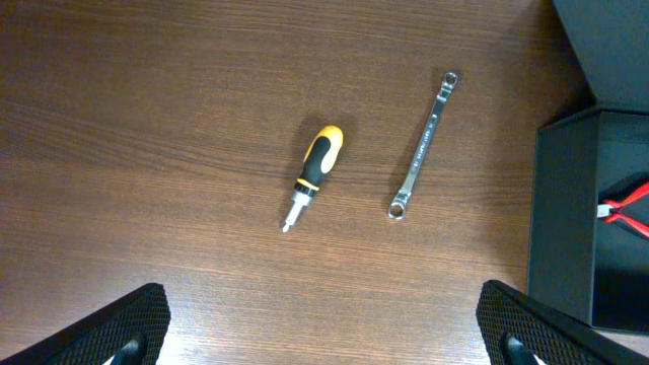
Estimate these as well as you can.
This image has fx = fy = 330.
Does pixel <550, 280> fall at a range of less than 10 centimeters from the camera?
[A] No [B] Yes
[A]
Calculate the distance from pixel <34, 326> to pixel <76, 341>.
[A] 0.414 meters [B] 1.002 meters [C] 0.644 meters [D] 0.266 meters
[A]
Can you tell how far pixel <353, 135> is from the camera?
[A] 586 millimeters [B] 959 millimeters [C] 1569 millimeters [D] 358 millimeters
[D]
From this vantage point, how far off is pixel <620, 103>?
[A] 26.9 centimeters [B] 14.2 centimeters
[A]
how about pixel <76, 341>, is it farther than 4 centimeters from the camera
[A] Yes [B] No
[A]
